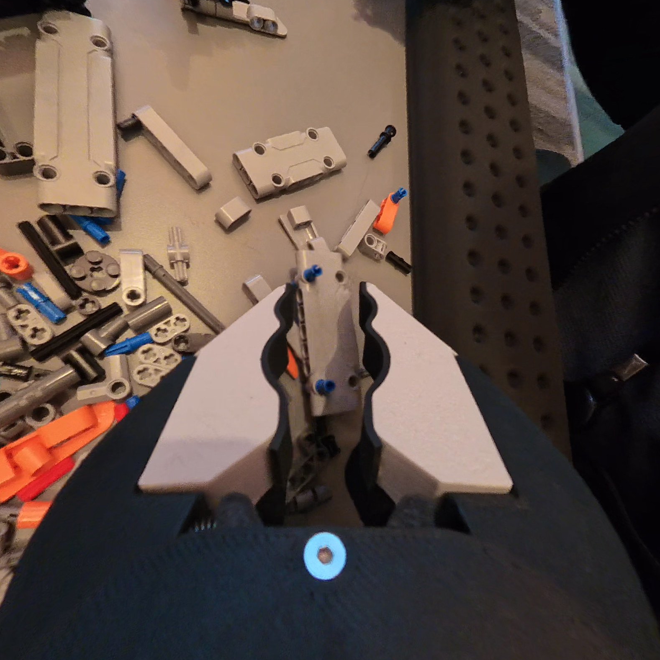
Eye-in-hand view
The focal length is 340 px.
estimated 3D distance, the spot at (106, 8) to the spot at (632, 196) - 11 in
measured distance the spot at (475, 388) to the spot at (304, 284) - 3 in
which farther the spot at (157, 328) vs the spot at (281, 350) - The spot at (157, 328)
the spot at (475, 388) distance from viewpoint - 3 in
the spot at (632, 196) distance from viewpoint - 7 in
the spot at (106, 8) camera distance - 6 in
the spot at (635, 205) camera distance - 7 in
Distance (the spot at (635, 205), the spot at (281, 350)) - 8 in
